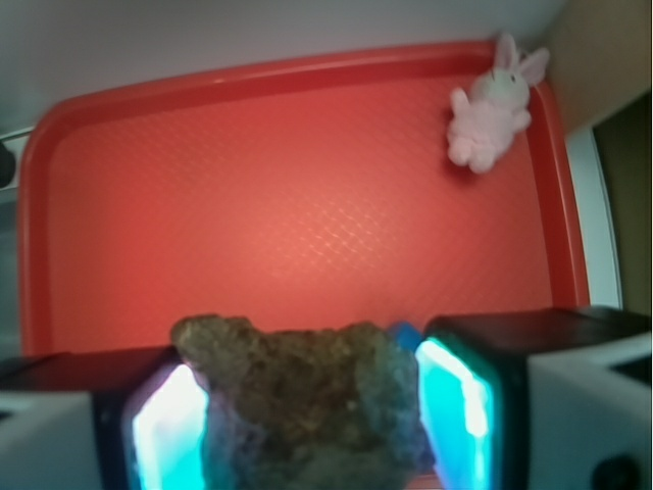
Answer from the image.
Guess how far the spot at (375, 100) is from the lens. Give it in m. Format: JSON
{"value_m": 0.249}
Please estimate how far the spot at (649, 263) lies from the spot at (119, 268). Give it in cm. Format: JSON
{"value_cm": 38.9}
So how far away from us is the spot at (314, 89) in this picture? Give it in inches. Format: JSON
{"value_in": 9.9}
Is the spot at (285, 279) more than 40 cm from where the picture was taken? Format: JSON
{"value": false}
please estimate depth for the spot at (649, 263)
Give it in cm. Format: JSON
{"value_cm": 21.3}
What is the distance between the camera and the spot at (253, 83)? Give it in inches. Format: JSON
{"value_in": 9.9}
